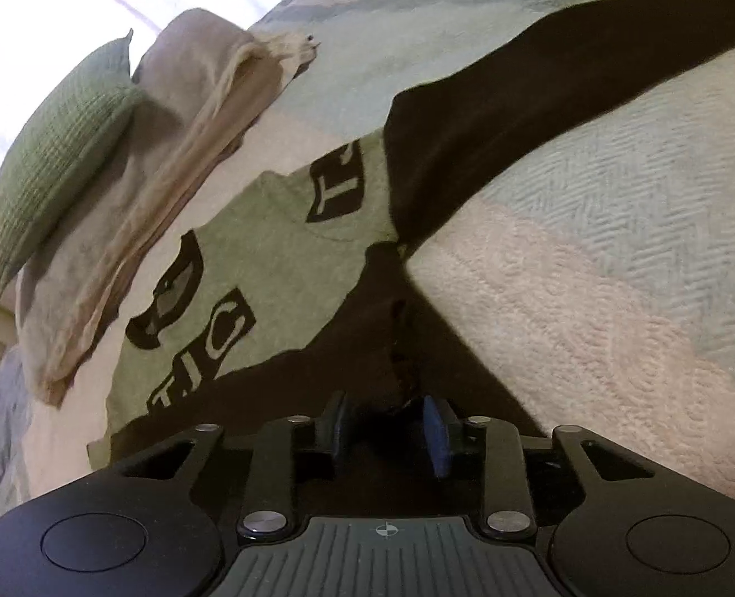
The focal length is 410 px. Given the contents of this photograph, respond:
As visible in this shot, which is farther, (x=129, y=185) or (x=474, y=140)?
(x=129, y=185)

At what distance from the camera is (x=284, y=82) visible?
1.587ft

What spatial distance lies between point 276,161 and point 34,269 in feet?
1.496

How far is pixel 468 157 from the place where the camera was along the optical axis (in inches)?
8.05

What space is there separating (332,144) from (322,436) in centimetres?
28.9

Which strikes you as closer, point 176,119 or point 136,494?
point 136,494

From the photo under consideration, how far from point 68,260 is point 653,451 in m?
0.663

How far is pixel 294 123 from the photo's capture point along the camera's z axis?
410 millimetres

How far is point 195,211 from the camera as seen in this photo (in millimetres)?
469

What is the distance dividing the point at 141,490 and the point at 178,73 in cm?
55.4

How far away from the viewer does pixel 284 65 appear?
47.6cm

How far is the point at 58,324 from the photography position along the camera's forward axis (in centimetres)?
50.6

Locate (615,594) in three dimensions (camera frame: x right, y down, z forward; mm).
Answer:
(33, 40, 38)

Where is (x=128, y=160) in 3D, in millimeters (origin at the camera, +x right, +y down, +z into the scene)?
(-325, -188, 473)

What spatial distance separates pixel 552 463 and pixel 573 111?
176 millimetres

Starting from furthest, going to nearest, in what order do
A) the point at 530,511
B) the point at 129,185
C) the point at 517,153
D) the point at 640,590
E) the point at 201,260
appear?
the point at 129,185 → the point at 201,260 → the point at 517,153 → the point at 530,511 → the point at 640,590

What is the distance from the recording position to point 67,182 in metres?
0.457

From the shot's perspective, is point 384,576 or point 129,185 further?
point 129,185

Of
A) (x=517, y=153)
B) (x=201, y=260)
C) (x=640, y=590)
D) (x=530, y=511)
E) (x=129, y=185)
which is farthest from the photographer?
(x=129, y=185)

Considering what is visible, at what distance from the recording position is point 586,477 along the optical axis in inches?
2.54

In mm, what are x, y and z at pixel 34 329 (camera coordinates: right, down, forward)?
(-532, 45, 503)

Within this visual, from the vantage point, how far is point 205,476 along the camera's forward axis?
71 mm

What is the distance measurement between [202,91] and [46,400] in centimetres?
56.1
